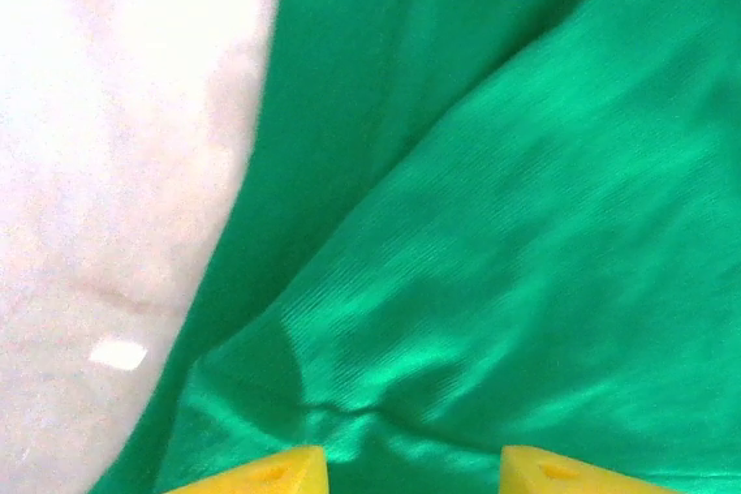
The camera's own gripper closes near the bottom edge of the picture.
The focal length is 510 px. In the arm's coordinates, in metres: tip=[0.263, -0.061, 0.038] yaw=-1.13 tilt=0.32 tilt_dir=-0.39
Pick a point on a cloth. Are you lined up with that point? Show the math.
Cloth: at (530, 218)
Going straight down, the gripper lands at: (397, 435)
Offset right in the picture ~ 0.025 m
Offset up in the picture ~ 0.044 m
Picture right, in the arm's axes = (cos(yaw), sin(yaw)) = (cos(-1.13), sin(-1.13)) = (0.427, -0.904)
Picture up, in the arm's axes = (-sin(yaw), cos(yaw)) = (0.904, 0.427)
Move = offset right * picture right + offset up * picture up = 0.025 * (0.427, -0.904) + 0.044 * (0.904, 0.427) = (0.050, -0.004) m
New position = tip + move = (0.263, -0.061) + (0.050, -0.004) = (0.313, -0.065) m
Length of the move = sqrt(0.050**2 + (-0.004)**2) = 0.050 m
Lined up (within 0.02 m)? 0.050 >= 0.02, so no
